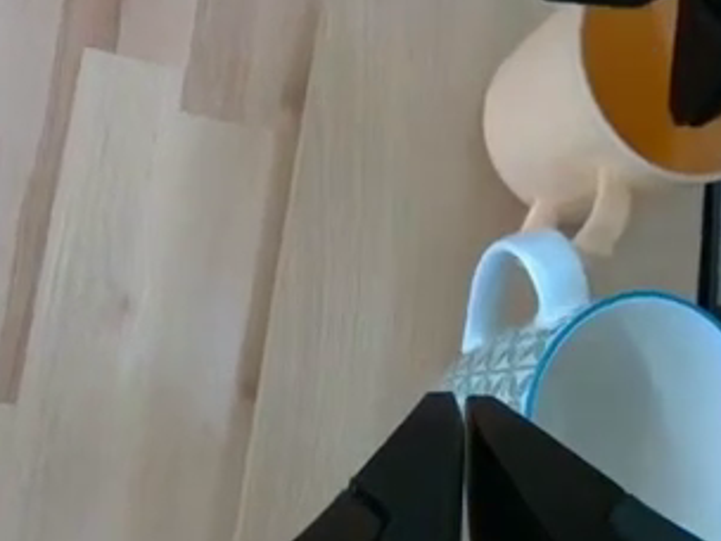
From the camera's point of view, is point (503, 60) or point (632, 501) farther away?
point (503, 60)
How far are point (632, 501) and point (198, 32) from each other, in mm?
330
Estimate depth: point (311, 492). In mm, please.
298
Straight-line distance, point (473, 319) to point (79, 266), in mm?
167
What is the depth value of point (198, 32), in mm?
356
I'm trying to tell which is farther from the camera, point (473, 319) or point (79, 266).
point (79, 266)
what is distance between point (311, 492) and point (503, 60)
In mm, please.
203
the depth at point (406, 112), in mm?
331
